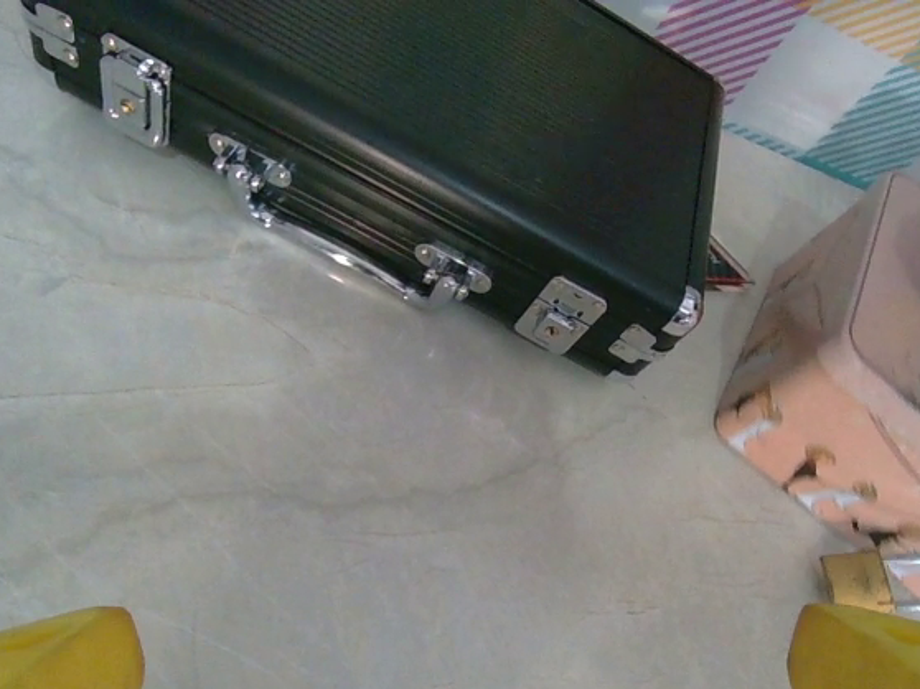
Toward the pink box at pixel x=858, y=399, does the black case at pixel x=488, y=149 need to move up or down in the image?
Down
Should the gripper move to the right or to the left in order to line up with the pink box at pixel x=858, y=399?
Right
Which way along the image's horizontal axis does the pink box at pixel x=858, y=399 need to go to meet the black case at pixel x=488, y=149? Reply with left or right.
Left
